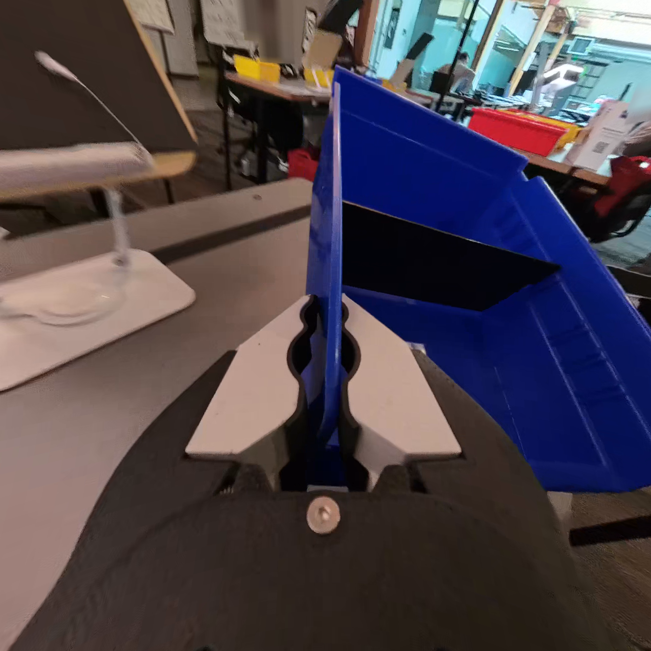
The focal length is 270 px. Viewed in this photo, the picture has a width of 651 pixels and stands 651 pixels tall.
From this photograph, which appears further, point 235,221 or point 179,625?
point 235,221

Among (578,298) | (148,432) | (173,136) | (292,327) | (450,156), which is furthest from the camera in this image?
(173,136)

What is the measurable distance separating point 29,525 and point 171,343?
0.587 feet

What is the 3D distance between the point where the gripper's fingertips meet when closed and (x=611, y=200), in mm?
2350

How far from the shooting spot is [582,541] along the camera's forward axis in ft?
1.792

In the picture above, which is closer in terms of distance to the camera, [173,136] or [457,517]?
[457,517]

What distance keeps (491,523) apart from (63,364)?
1.258 feet

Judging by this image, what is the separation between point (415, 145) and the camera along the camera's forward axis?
0.264 metres

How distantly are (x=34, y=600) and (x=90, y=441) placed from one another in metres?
0.100

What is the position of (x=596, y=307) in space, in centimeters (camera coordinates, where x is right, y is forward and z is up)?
(19.5, 19.6, 1.3)

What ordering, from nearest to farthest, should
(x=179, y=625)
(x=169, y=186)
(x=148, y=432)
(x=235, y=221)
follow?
(x=179, y=625), (x=148, y=432), (x=235, y=221), (x=169, y=186)

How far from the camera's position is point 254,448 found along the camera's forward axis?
64mm

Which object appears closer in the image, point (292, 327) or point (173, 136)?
point (292, 327)

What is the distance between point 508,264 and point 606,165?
1.893m

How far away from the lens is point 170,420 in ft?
0.232

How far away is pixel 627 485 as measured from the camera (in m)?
0.159

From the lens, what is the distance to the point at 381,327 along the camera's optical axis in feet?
0.347

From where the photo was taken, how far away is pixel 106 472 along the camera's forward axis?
0.225 metres

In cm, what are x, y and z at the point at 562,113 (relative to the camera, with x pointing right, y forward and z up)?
(315.3, 363.0, 281.9)

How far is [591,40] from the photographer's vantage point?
15.477ft

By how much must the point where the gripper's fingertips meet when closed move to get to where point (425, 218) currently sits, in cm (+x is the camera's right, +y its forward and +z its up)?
(11.5, 16.4, 10.8)

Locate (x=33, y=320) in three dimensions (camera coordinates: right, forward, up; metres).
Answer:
(-0.332, 0.310, 0.005)

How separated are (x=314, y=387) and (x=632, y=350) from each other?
0.208 metres

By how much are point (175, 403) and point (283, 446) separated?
33 mm

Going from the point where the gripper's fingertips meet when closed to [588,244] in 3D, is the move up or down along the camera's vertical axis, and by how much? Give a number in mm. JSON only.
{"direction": "up", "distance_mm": 48}

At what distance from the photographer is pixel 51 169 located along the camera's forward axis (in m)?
0.218

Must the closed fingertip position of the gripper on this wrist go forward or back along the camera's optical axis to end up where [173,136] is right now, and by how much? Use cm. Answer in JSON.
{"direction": "forward", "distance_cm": 14.3}
